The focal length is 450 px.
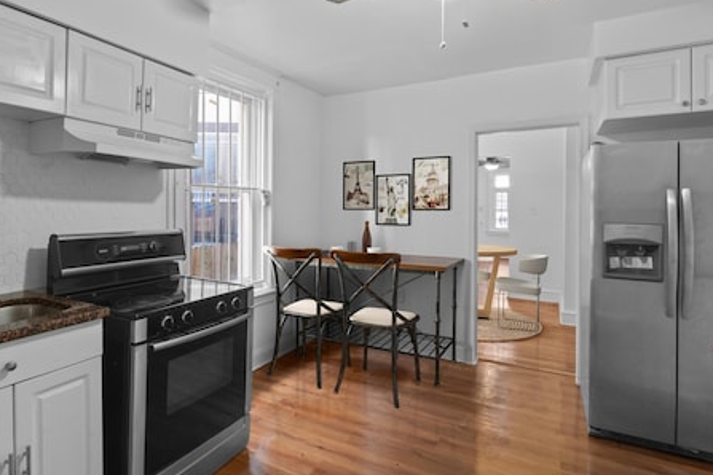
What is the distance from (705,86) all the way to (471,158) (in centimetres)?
165

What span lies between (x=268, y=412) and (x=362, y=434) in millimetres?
640

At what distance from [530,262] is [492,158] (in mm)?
2122

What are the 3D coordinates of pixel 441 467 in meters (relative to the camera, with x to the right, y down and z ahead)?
(0.42, 1.17, 2.44)

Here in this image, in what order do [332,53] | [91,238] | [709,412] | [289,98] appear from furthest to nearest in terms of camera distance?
[289,98]
[332,53]
[709,412]
[91,238]

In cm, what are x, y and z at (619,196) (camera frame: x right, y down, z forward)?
(151, -25, 270)

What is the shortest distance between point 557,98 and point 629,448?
8.07 ft

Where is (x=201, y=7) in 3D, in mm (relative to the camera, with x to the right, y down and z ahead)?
(-909, -1351, 2459)

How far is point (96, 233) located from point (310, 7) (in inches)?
68.2

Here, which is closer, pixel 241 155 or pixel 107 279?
pixel 107 279

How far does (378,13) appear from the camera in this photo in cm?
265

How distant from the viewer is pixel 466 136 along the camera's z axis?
13.1ft

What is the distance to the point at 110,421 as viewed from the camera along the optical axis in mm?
1806

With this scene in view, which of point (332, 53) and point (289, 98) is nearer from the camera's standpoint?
point (332, 53)

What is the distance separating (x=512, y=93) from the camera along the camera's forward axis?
3773 mm

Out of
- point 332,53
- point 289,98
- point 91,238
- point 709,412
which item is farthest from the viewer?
point 289,98

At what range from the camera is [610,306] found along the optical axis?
2765 mm

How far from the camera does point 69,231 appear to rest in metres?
2.13

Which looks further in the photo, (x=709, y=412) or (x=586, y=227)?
(x=586, y=227)

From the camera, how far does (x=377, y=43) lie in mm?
3139

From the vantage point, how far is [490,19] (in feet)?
9.12

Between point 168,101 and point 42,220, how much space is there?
86 cm

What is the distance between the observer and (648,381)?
2.72 metres
